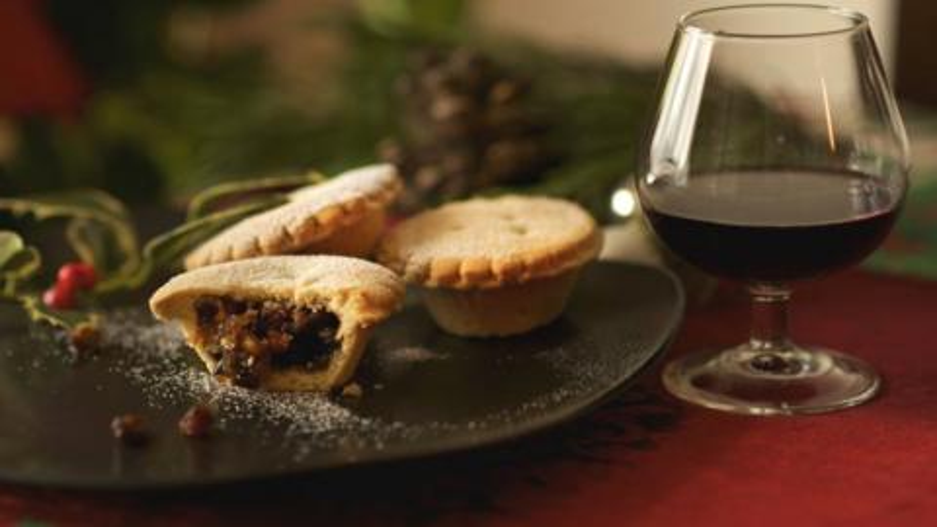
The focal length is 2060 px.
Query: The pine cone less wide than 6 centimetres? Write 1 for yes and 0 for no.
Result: 0
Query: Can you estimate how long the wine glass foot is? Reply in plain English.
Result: The estimate for the length of the wine glass foot is 6.2 centimetres.
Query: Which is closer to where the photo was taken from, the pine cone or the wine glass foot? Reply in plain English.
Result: Of the pine cone and the wine glass foot, nearest the camera position is the wine glass foot.
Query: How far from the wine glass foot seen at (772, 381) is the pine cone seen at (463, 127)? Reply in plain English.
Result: The wine glass foot seen at (772, 381) lies at a distance from the pine cone seen at (463, 127) of about 32.5 centimetres.
